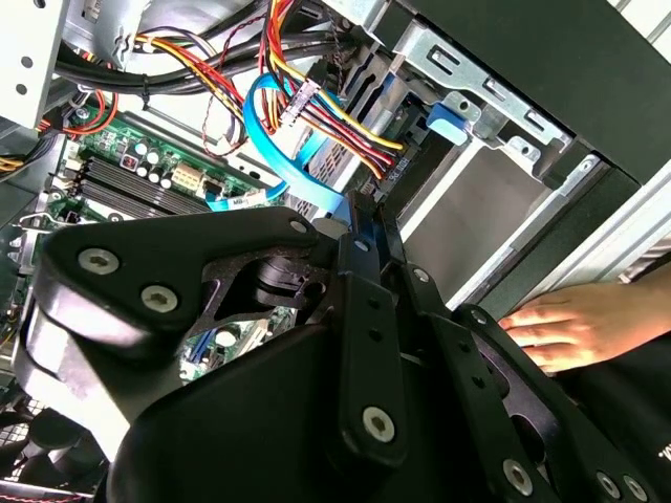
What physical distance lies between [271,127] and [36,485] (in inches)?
12.07

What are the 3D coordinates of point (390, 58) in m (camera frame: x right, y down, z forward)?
(0.030, -0.102, 0.221)

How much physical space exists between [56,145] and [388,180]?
10.21 inches

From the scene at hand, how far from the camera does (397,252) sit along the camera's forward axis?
0.136 meters

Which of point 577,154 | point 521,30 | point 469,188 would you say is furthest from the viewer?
point 469,188

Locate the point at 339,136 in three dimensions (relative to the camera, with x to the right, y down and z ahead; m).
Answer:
(0.002, -0.046, 0.167)

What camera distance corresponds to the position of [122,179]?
30.9 cm

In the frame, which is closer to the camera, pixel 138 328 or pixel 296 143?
pixel 138 328

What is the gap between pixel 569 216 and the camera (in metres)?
0.179

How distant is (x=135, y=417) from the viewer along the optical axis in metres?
0.062

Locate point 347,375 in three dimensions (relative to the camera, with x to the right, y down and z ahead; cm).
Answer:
(0.2, 2.2, 7.1)

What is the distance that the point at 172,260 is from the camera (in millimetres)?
80

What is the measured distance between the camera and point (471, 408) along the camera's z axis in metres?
0.077

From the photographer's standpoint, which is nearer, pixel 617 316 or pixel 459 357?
pixel 459 357

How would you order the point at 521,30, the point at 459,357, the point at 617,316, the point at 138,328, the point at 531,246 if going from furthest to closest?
the point at 617,316 → the point at 531,246 → the point at 521,30 → the point at 459,357 → the point at 138,328

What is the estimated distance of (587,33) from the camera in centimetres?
13.8

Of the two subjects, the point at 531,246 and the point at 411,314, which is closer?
the point at 411,314

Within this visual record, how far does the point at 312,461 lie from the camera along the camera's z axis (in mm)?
63

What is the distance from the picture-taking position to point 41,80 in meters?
0.141

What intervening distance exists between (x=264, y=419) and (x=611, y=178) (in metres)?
0.173

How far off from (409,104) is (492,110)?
0.035 m

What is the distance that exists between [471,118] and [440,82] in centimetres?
2.6
